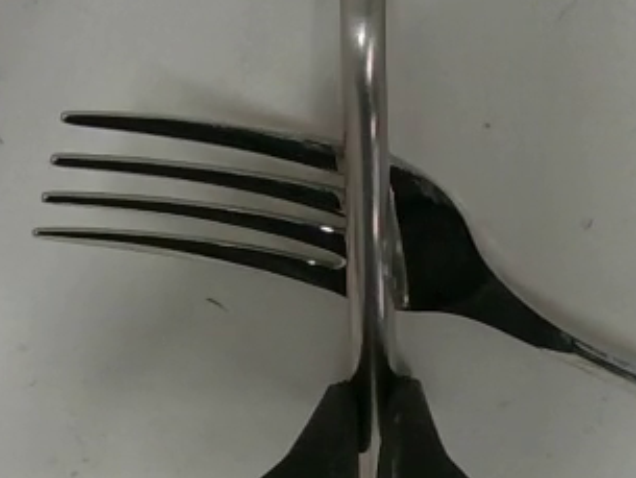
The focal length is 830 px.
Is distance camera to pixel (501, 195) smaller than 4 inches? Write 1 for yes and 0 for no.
0
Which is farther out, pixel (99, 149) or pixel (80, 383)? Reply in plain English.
Pixel (80, 383) is deeper.
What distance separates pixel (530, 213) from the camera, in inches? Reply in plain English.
It's roughly 5.0 inches from the lens.
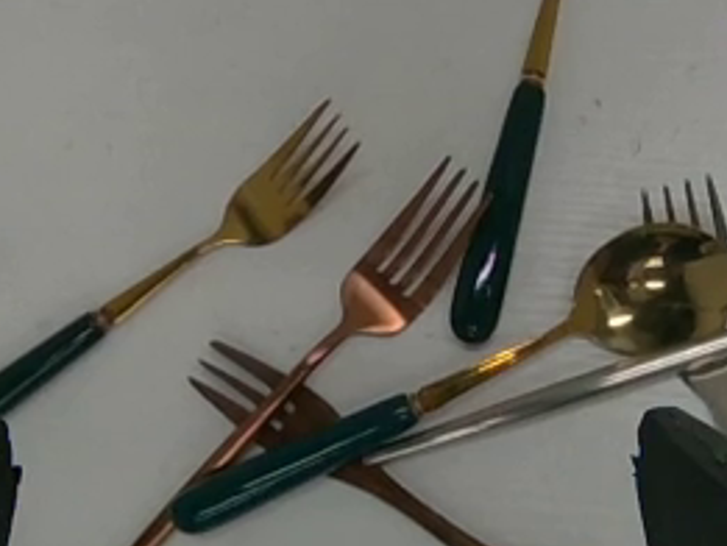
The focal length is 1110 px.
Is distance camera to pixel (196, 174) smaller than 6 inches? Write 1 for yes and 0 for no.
0
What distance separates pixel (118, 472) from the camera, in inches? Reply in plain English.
It's roughly 14.3 inches from the lens.
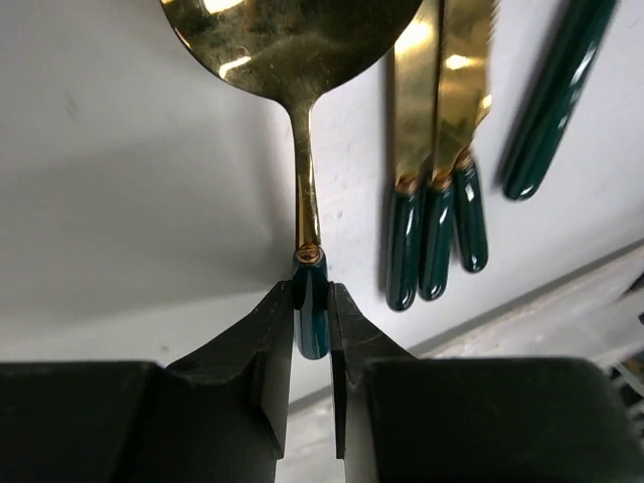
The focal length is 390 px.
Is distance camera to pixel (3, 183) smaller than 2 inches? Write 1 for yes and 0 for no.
0
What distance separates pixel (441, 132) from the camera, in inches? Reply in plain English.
It's roughly 4.7 inches from the lens.
